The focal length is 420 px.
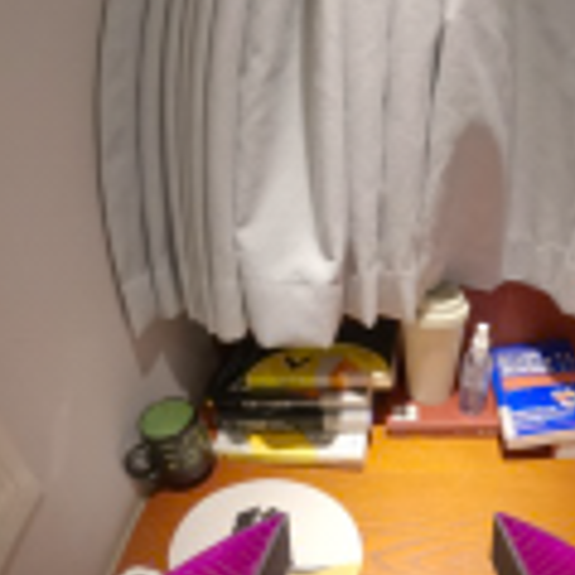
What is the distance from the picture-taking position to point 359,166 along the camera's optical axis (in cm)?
40.2

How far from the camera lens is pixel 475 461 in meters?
0.477

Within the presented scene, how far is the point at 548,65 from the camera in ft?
1.385

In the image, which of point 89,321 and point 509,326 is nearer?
point 89,321

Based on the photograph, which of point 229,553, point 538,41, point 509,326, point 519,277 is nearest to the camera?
point 229,553

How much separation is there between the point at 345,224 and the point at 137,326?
0.296 meters

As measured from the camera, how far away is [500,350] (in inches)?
23.99

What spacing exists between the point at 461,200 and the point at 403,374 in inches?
11.55

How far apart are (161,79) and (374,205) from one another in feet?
0.996

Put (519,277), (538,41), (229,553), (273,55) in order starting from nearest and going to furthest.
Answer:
(229,553) < (273,55) < (538,41) < (519,277)

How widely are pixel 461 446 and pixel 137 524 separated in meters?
0.457

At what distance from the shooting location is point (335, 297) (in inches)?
16.67

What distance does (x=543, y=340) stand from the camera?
1.958 feet

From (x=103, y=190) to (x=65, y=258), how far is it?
92 mm

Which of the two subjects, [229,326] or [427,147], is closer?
[427,147]

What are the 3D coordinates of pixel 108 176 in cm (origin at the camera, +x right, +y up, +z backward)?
(-21.8, 13.7, -45.9)

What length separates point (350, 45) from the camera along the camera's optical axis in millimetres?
356

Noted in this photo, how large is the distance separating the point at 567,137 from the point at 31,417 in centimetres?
69.0

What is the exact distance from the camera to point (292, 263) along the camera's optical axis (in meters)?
0.428

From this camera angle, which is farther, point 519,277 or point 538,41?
point 519,277

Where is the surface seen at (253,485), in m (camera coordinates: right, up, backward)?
(-0.053, -0.252, -0.509)

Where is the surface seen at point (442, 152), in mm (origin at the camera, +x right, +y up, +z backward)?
(149, 143, -397)

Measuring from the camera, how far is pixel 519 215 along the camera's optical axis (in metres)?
0.527
